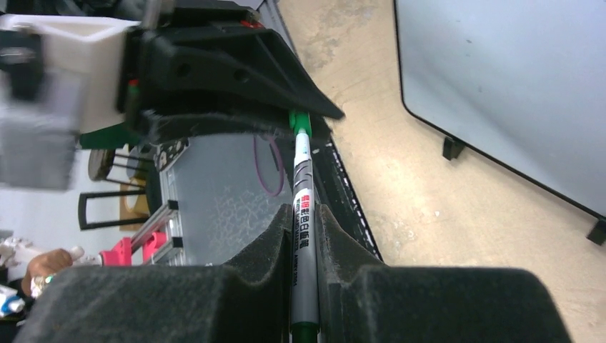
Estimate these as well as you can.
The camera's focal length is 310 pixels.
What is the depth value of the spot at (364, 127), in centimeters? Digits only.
48.6
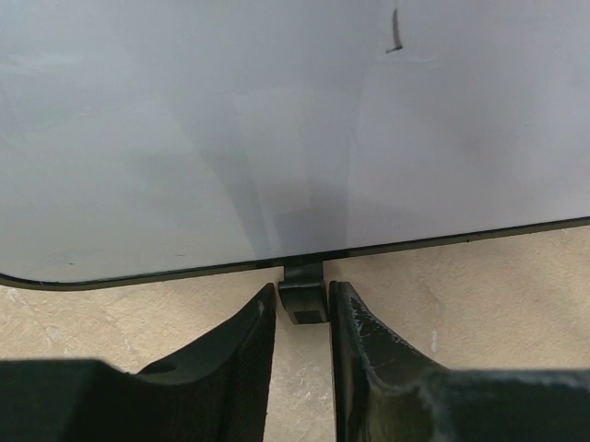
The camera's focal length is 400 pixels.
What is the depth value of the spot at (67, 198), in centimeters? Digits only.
9.5
